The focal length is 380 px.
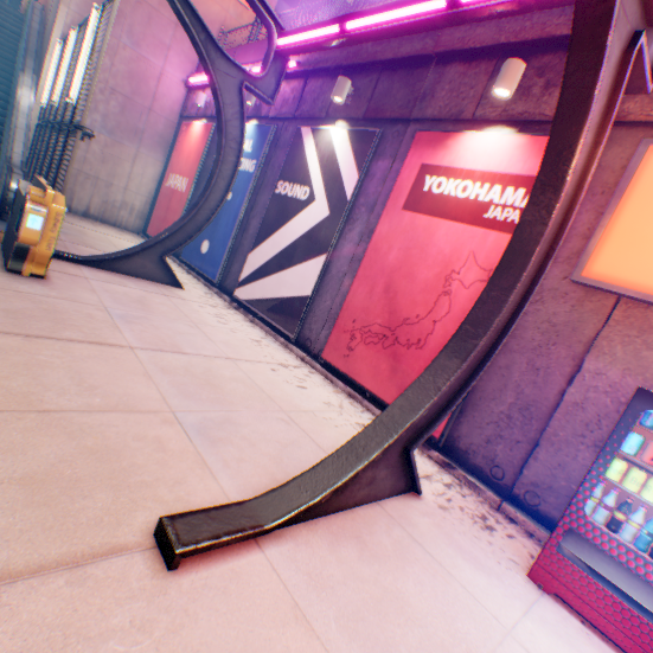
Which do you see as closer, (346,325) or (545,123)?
(545,123)

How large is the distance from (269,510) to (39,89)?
15.0 metres

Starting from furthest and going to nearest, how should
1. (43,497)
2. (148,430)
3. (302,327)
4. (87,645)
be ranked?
(302,327)
(148,430)
(43,497)
(87,645)

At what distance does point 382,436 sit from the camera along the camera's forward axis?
3.43 m

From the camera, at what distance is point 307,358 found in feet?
24.3

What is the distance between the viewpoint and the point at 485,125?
583cm

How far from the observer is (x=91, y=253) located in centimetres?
881

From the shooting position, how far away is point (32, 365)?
3538 millimetres

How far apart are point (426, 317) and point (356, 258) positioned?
6.49 ft

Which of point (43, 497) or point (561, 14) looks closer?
point (43, 497)

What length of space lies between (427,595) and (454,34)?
7.66 m

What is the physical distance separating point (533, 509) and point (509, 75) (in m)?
5.64

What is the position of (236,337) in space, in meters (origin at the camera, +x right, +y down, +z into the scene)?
(-1.73, 0.20, 7.15)

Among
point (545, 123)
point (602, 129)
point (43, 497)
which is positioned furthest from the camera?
point (545, 123)

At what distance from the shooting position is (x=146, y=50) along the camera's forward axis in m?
12.8

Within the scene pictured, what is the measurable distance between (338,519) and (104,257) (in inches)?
282

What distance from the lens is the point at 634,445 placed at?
3460 millimetres

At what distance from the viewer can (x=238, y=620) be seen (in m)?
2.12

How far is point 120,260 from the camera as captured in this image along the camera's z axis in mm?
7951

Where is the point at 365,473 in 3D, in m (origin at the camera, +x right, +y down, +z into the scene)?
(0.35, 1.32, 3.46)

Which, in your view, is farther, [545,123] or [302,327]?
[302,327]

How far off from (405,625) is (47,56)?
53.5ft

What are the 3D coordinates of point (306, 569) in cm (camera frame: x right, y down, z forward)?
(-15, 168, 265)
